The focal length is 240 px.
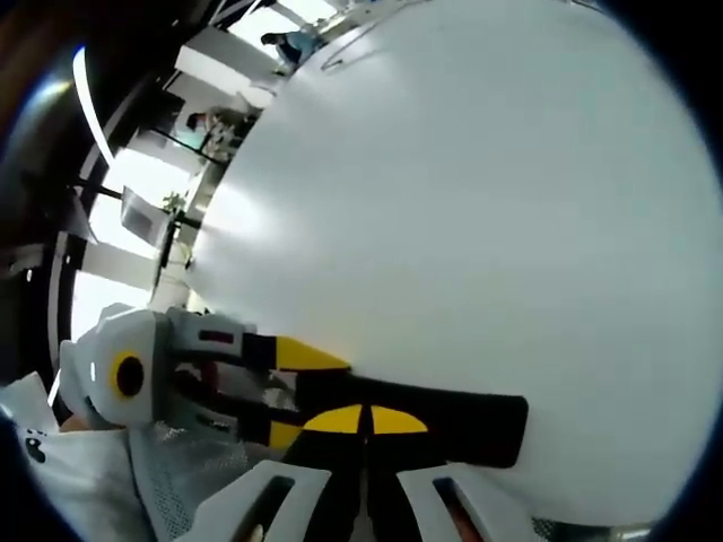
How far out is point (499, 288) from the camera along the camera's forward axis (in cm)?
11.2

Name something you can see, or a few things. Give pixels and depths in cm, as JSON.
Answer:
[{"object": "long black remote control", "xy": [441, 416], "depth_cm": 10.4}]

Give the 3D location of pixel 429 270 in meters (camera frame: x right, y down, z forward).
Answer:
(0.040, -0.013, 0.140)

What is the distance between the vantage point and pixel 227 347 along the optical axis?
0.128 metres

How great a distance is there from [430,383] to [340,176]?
0.660ft

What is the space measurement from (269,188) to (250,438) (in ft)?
1.108

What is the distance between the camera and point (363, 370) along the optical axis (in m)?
0.152

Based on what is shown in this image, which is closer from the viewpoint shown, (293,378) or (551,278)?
(551,278)

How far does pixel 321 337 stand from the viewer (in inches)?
7.13

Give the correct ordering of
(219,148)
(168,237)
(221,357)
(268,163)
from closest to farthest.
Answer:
(221,357) < (268,163) < (168,237) < (219,148)

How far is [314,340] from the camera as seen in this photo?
0.185 meters

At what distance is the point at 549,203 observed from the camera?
0.100m

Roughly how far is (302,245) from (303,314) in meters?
0.070

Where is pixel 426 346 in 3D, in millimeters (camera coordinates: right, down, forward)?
(36, 31, 131)

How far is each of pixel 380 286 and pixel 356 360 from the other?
0.053 metres

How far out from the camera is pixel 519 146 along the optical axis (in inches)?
4.52

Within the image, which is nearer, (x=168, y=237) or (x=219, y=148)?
(x=168, y=237)

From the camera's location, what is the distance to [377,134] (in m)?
0.203
